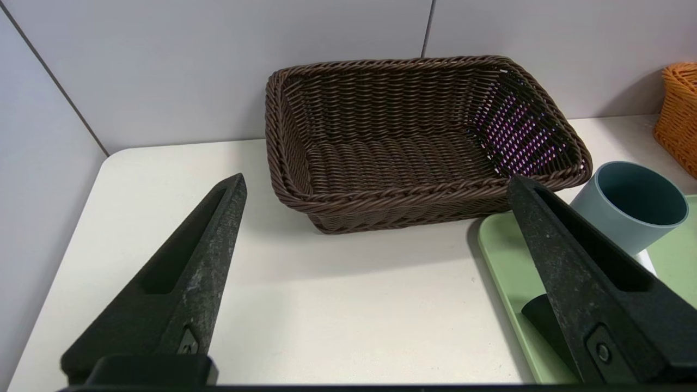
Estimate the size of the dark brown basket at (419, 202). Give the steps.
True span ≈ 30.1 cm
Edges: (267, 154), (570, 125)
Span in the image = √((570 − 267)² + (154 − 125)²) = 304 px
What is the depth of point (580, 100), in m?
0.496
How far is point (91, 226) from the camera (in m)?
0.379
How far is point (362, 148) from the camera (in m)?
0.447
